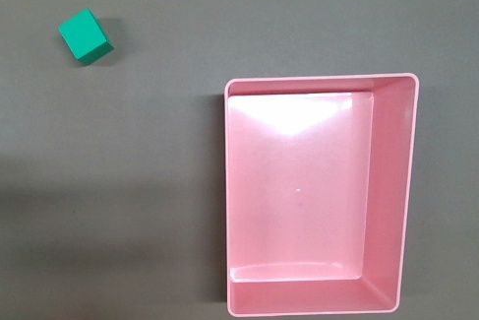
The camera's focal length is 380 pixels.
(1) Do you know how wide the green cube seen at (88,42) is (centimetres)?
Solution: 4.9 cm
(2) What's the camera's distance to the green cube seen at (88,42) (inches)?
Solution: 19.9 in
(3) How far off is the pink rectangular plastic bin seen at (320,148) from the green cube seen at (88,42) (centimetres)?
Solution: 36.6 cm
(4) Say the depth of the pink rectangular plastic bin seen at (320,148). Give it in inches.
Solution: 22.8 in
